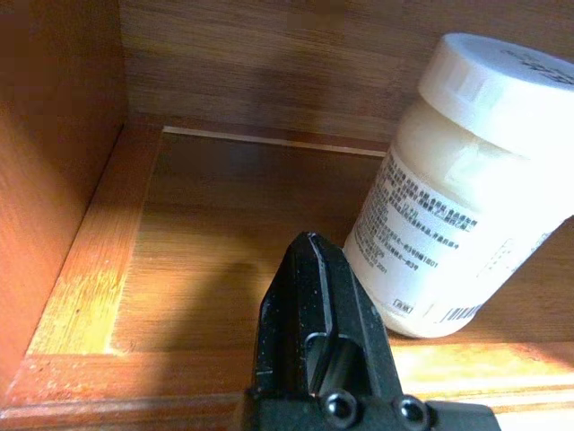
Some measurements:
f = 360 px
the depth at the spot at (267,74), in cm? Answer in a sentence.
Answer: That's 24.2cm.
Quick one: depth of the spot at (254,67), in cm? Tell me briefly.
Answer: Depth: 23.9cm.
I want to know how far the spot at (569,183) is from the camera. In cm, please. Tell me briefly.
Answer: 9.1cm.
